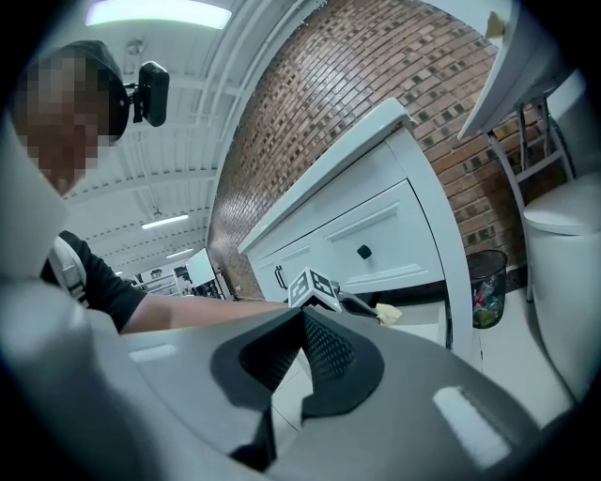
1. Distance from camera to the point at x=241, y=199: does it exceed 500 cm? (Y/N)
N
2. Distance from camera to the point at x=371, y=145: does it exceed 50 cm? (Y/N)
N
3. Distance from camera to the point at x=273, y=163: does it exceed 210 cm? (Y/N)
N
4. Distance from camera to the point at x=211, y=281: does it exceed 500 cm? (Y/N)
N
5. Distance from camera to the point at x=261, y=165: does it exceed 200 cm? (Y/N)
N
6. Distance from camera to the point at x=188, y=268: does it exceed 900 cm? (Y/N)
N
